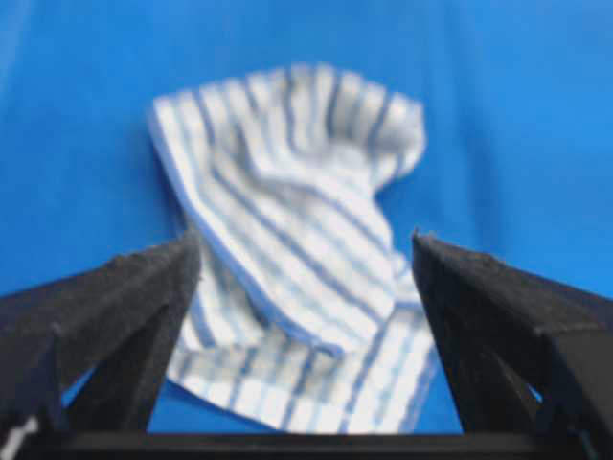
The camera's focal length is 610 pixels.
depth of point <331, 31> 0.375 metres.
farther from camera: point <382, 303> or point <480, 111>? Point <480, 111>.
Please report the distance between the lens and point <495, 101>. 0.350 metres.
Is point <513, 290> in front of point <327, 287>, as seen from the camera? Yes.
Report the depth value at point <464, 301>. 0.126 metres.
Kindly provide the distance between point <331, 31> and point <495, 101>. 0.108 metres.
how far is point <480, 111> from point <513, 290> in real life 0.255 metres.
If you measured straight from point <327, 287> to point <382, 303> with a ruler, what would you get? 0.025 metres.
